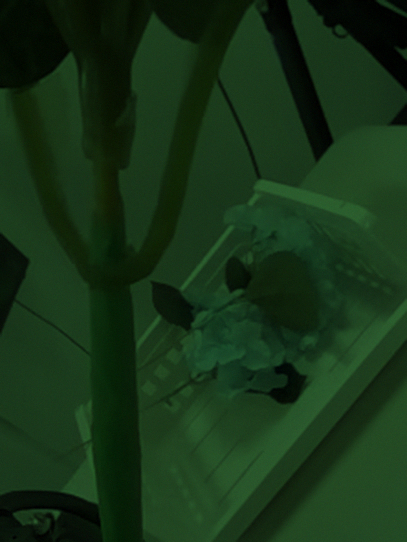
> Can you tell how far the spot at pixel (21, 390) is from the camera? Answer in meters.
2.277 m.
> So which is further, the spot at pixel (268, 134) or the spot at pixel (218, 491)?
The spot at pixel (268, 134).
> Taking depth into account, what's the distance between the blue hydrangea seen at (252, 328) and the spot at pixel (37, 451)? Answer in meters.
1.712 m.
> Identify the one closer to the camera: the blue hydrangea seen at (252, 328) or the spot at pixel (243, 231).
The blue hydrangea seen at (252, 328).
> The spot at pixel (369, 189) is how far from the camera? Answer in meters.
0.938 m.
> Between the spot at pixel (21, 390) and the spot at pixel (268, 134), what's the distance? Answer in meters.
1.155 m.
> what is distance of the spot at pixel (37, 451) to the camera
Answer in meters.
2.270 m.
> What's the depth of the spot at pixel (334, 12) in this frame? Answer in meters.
1.110 m.
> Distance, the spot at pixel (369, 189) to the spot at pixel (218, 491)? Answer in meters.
0.425 m.
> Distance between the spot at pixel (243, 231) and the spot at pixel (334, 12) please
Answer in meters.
0.432 m.
